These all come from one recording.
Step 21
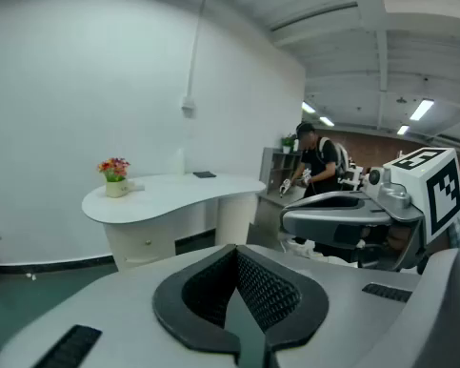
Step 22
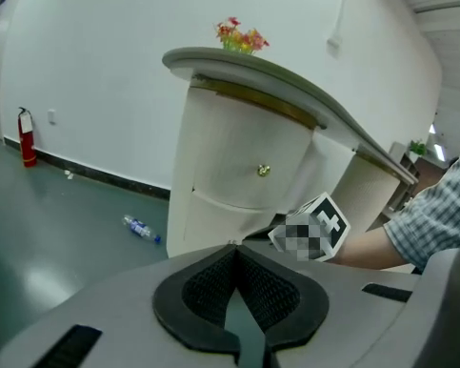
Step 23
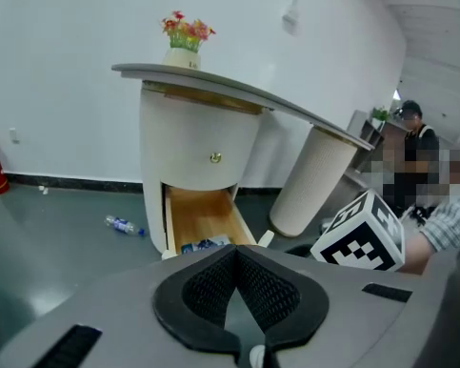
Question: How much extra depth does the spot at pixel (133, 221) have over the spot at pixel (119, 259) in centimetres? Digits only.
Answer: 18.1

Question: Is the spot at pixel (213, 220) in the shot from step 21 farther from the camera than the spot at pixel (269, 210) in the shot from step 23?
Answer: yes

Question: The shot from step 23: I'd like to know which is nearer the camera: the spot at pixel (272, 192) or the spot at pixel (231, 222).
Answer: spot at pixel (231, 222)

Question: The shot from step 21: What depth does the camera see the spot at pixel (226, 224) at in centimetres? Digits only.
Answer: 112.0

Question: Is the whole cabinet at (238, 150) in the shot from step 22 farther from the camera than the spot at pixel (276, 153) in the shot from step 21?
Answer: no

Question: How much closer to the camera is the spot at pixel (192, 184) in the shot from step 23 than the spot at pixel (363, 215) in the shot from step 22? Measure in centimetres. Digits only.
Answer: 18.1

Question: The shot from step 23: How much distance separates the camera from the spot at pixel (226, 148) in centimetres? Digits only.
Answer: 33.3

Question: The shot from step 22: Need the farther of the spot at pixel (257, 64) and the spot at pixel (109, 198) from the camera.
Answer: spot at pixel (109, 198)

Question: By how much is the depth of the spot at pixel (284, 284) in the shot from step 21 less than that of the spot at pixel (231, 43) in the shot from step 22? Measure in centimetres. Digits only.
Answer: 23.3

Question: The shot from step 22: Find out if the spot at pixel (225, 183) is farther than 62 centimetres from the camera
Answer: no

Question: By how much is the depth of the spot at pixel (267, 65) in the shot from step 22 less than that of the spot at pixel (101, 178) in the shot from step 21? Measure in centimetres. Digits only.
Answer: 66.4

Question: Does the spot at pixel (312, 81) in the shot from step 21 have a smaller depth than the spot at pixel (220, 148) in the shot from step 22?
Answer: no

